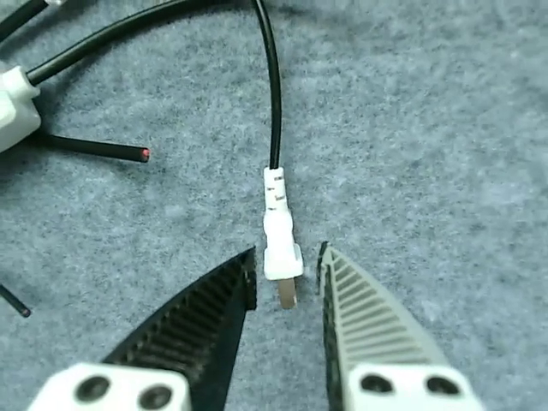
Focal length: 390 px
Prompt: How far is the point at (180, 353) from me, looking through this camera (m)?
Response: about 0.086 metres

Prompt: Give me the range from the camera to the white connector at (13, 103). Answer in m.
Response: about 0.137 metres

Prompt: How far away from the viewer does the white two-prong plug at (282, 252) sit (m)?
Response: about 0.144 metres

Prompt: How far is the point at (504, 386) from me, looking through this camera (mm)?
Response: about 163 millimetres

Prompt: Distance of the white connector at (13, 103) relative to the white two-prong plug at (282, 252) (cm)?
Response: about 11.0 centimetres

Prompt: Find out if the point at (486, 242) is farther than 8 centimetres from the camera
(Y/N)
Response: Y

